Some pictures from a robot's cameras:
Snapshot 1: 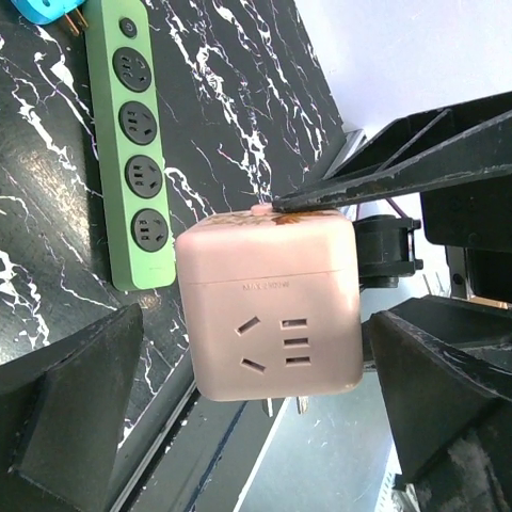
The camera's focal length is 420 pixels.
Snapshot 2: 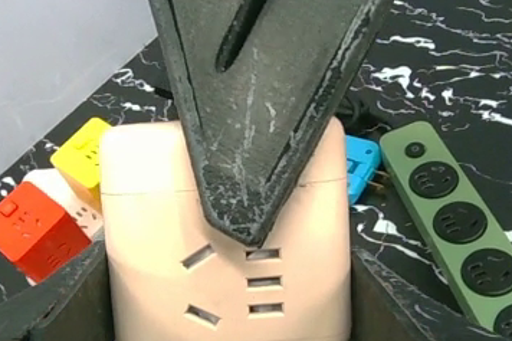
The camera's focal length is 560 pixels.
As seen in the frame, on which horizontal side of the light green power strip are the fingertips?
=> left
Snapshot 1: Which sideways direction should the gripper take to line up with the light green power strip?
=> left
